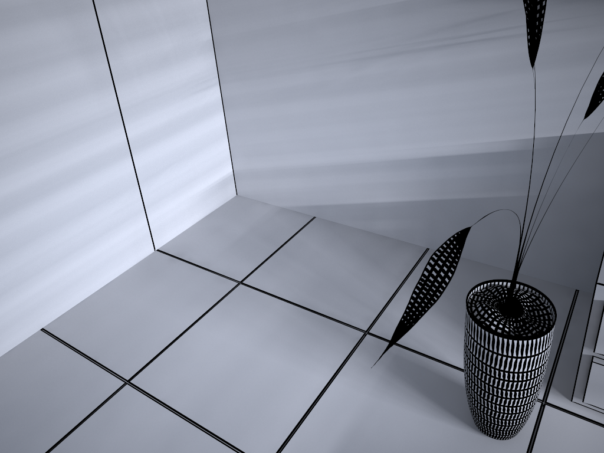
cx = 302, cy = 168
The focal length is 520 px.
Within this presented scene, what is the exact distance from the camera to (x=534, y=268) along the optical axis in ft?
6.82

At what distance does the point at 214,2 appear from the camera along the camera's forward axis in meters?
2.45

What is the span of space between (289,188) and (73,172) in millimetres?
1047

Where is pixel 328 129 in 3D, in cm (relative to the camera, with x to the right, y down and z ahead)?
(12, -18, 237)

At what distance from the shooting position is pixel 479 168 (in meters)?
2.03

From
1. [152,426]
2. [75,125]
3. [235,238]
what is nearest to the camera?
[152,426]

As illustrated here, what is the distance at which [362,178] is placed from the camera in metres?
2.38

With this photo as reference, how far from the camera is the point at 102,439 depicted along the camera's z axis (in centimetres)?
159

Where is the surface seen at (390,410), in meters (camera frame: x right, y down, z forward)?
(0.27, 0.74, 1.60)

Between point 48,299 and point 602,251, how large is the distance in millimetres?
2119

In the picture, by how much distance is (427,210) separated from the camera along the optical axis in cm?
225

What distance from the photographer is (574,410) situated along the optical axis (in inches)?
60.8

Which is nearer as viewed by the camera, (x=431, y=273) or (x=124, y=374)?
(x=431, y=273)

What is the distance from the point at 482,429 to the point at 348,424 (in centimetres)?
39

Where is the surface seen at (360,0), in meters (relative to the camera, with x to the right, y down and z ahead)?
(0.23, -0.65, 2.03)

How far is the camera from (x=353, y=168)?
238cm

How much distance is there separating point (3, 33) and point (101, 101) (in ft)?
1.45

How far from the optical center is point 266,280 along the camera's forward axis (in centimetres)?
222

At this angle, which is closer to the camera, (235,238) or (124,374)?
(124,374)

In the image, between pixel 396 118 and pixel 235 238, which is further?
pixel 235 238

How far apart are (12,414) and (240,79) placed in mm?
1639

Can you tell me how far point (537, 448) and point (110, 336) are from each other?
1.50 meters

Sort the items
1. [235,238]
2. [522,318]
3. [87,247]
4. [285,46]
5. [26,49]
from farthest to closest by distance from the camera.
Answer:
1. [235,238]
2. [285,46]
3. [87,247]
4. [26,49]
5. [522,318]
